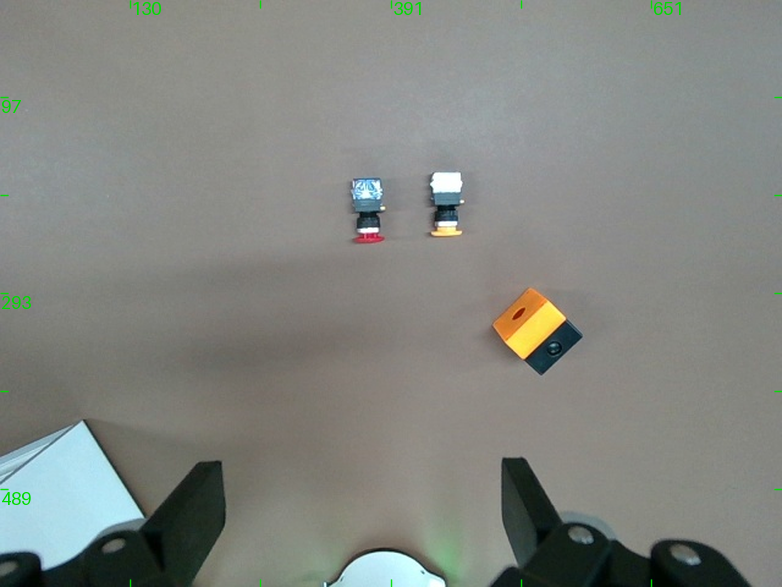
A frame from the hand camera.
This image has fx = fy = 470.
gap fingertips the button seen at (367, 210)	44cm
